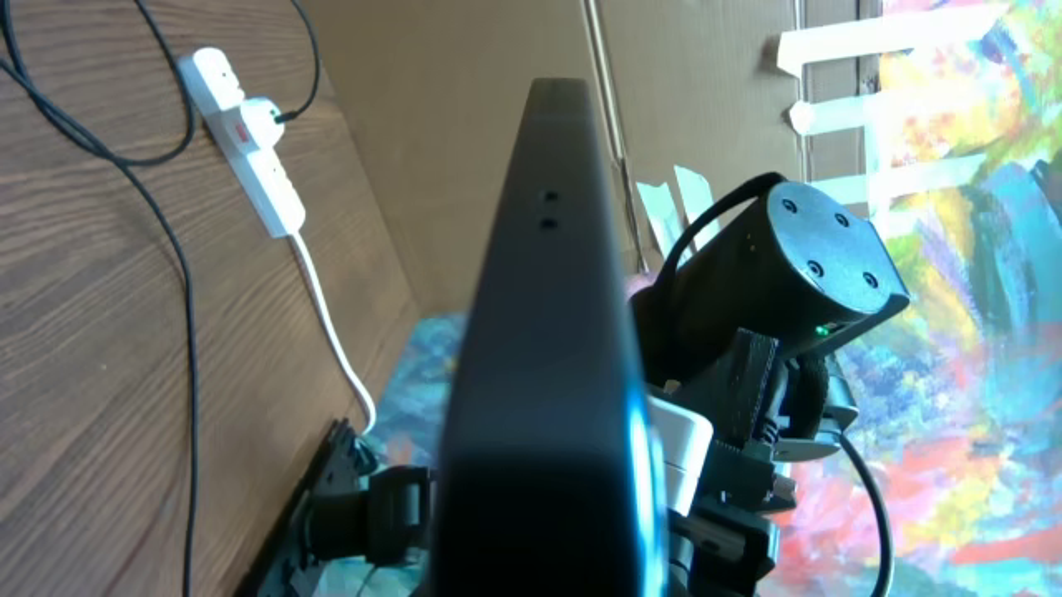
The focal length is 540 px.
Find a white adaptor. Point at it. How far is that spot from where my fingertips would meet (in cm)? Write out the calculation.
Where the fingertips would meet: pixel (527, 490), depth ≈ 9.5 cm
White adaptor: pixel (241, 118), depth ≈ 54.9 cm
Forward = object depth - fingertip depth = 54.9 - 9.5 = 45.4 cm
Right of the fingertips ≈ -29.8 cm
Down from the fingertips ≈ -21.9 cm
Straight-line distance = √(forward² + right² + down²) = √(45.4² + (-29.8)² + (-21.9)²) = 58.6 cm
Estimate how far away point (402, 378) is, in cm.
115.0
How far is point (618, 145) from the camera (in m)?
0.914
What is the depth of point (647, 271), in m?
1.008
